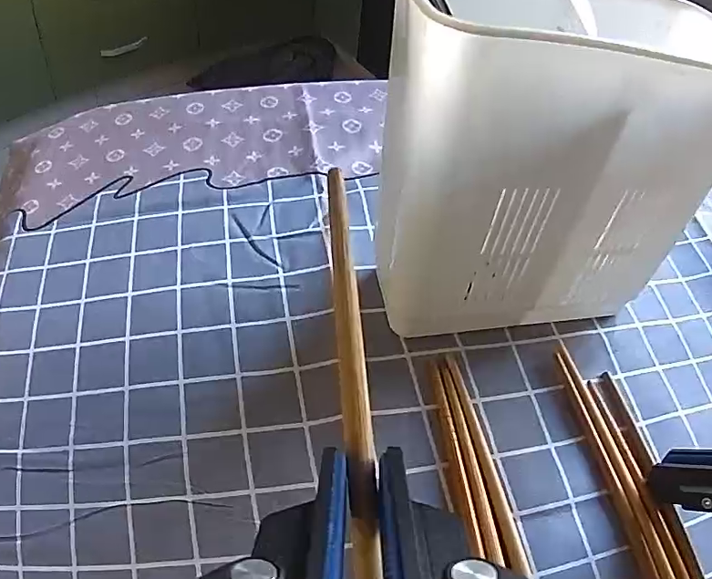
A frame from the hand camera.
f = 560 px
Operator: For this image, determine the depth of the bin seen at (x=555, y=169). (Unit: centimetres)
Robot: 18.3cm
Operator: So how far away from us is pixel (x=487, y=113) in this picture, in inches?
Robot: 6.3in
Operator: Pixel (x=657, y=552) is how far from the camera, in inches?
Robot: 7.7in
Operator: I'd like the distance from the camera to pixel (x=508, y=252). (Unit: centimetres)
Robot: 21.8cm
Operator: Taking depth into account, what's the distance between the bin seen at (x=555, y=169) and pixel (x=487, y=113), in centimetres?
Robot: 3.9cm
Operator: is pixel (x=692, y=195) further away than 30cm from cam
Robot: no
